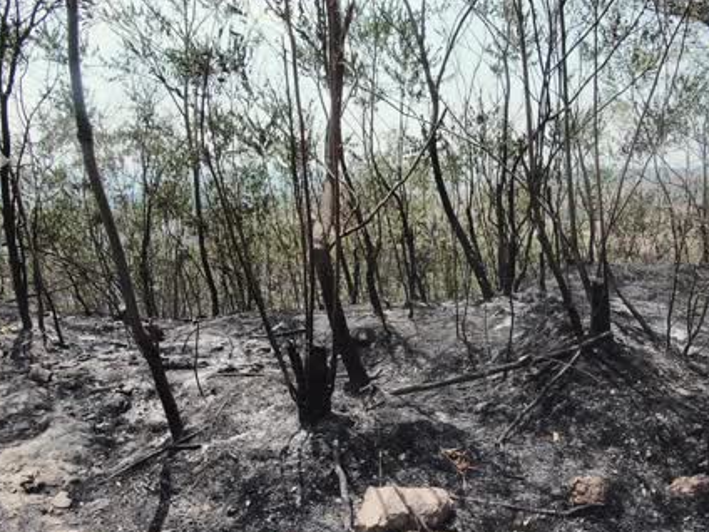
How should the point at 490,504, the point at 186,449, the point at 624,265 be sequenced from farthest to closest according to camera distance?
the point at 624,265 → the point at 186,449 → the point at 490,504

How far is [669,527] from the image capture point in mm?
3047

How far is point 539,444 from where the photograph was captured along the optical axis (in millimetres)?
3702

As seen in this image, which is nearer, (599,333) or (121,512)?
(121,512)

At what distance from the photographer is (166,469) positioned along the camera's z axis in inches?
150

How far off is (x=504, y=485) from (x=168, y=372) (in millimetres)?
2733

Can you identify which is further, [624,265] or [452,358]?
[624,265]

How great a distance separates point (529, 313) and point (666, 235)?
23.2 ft

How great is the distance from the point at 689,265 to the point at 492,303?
2.83 m

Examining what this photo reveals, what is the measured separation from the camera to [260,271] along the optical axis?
1221 centimetres

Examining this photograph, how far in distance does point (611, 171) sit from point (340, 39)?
27.4 ft

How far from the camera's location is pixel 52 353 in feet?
18.9

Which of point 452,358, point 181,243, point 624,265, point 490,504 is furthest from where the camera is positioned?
point 181,243

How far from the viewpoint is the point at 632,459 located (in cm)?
349

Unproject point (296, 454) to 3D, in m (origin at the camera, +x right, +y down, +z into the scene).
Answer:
(-0.28, 0.94, 3.64)

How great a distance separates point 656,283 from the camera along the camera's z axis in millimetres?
6679

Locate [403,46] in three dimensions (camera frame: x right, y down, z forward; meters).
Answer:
(0.50, -2.22, 7.34)

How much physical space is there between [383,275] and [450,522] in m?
9.04

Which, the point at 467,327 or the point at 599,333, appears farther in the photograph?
the point at 467,327

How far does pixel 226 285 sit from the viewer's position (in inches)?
455

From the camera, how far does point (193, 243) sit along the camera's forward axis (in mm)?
13281

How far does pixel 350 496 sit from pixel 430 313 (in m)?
2.87

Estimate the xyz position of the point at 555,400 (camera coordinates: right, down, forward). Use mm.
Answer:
(1114, 744, 3950)
